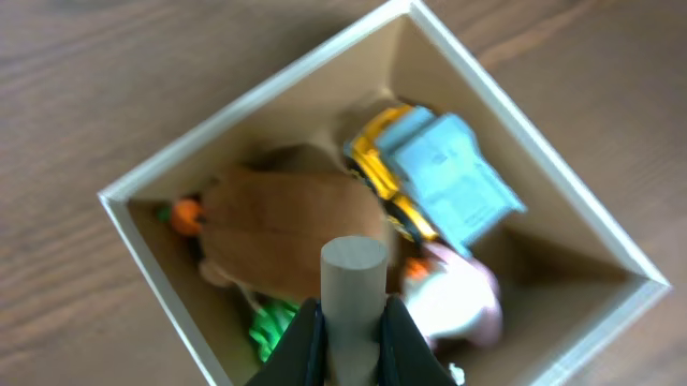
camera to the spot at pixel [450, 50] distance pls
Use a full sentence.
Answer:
Along the camera's viewing axis, the spot at pixel [450, 50] is 17.4 cm out.
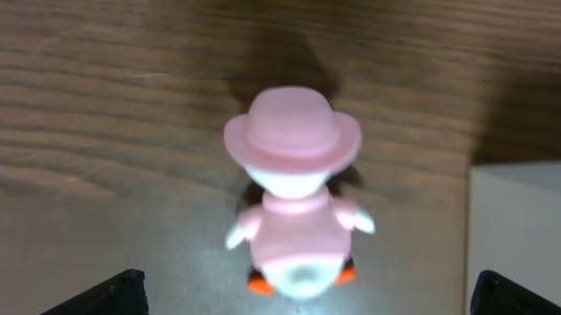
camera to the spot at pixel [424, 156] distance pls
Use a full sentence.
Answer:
Along the camera's viewing axis, the spot at pixel [424, 156] is 20.5 cm out.
